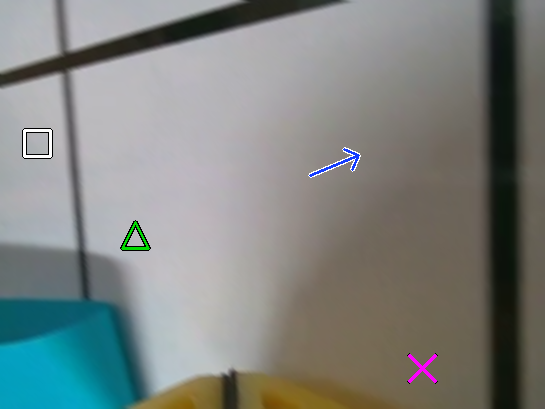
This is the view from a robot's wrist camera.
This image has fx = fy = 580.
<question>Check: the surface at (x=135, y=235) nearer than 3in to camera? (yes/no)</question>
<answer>no</answer>
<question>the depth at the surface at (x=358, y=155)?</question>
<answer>3.3in</answer>
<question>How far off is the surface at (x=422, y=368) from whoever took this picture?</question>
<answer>3.2in</answer>
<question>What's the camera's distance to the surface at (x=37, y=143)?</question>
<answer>5.8in</answer>
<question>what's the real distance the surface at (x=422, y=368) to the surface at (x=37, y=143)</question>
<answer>4.4in</answer>
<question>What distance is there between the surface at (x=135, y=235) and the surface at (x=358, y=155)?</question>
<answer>2.3in</answer>
